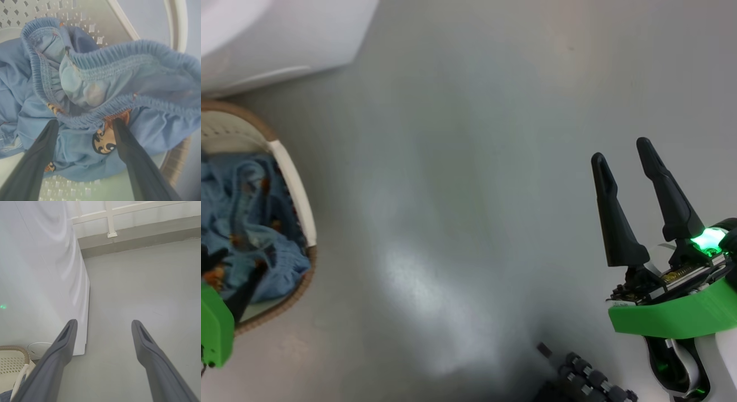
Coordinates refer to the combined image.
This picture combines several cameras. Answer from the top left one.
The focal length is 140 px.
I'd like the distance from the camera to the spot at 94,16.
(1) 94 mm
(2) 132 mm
2

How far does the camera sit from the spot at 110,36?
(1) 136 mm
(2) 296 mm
1

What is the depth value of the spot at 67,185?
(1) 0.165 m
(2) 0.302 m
1

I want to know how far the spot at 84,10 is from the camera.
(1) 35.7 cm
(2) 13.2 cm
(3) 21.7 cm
2

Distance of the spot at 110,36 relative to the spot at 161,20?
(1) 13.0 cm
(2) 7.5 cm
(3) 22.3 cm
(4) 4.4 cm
3

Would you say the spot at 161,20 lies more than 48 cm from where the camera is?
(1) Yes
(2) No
2

